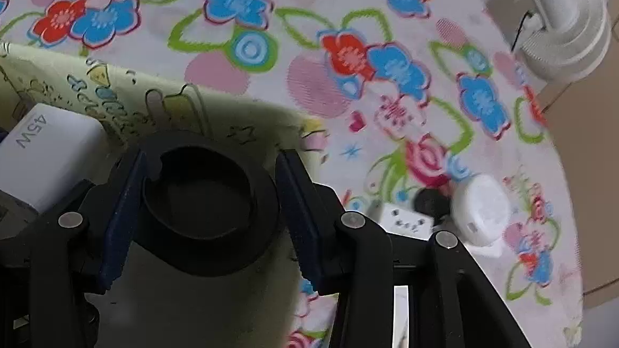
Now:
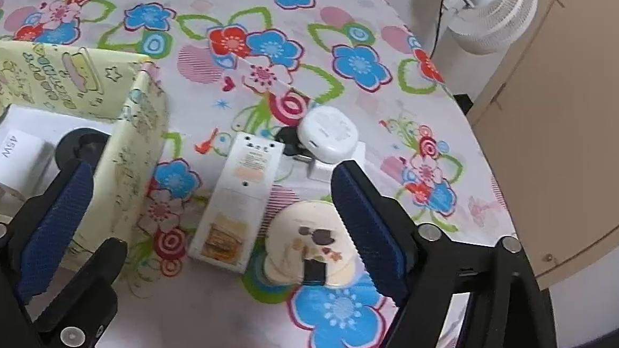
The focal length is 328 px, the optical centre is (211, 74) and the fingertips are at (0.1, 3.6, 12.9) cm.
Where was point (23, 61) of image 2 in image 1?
[66, 87]
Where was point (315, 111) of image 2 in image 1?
[474, 182]
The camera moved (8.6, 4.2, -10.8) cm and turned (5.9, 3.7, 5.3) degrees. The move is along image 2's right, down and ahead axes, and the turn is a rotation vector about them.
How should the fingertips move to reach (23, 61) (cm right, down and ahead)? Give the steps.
Match in image 1: (66, 87)
Lens distortion: large, but it mostly cancels out here
Without the rotation = (66, 87) rotated by (-5.9, -3.7, -5.3) degrees = (42, 137)
Shift in y = 137 − 61 = 76 px
Pixels from centre = 137 − 74 = 63 px
Depth = (focal length × move down − pixels from centre × move ahead) ÷ shift = (328 × 4.2 − 63 × (-10.8)) ÷ 76 = (1377.6 − (-680.4)) ÷ 76 = 2058 ÷ 76 = 27.1 cm
Right of the camera ≈ -17.7 cm
Down from the camera ≈ -1.2 cm
Offset = (right, down, depth) − fingertips = (-17.7, -1.2, 27.1) − (0.1, 3.6, 12.9) = (-17.8, -4.8, 14.2) cm
Would closing now pinch that exact spot? no
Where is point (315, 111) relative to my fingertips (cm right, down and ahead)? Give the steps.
Match in image 1: (474, 182)
Lens distortion: too large to triangulate
Depth by eye ≈ 26.8 cm
Right of the camera ≈ 8.9 cm
Down from the camera ≈ 3.2 cm
Offset = (right, down, depth) − fingertips = (8.9, 3.2, 26.8) − (0.1, 3.6, 12.9) = (8.8, -0.4, 13.9) cm
Would closing now pinch that exact spot? no
